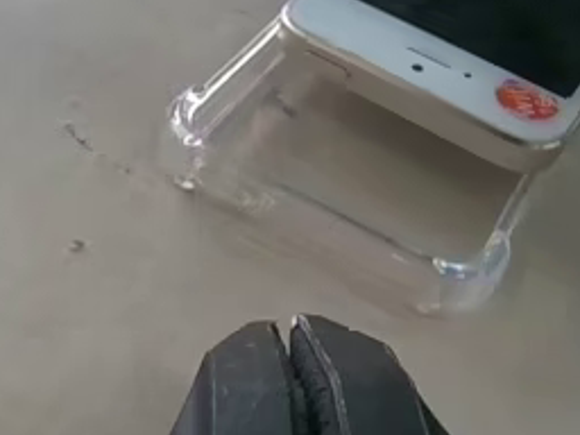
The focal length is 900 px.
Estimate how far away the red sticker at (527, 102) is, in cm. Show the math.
Physical size ≈ 1.1 cm
Edge pixels: (497, 88), (554, 116)
Size in pixels = √((554 − 497)² + (116 − 88)²) = 64 px
Depth = focal length × physical size ÷ size in pixels = 900 × 1.1 ÷ 64 = 15.5 cm
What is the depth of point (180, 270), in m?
0.143
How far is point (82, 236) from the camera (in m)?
0.145
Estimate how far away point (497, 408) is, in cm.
13.4
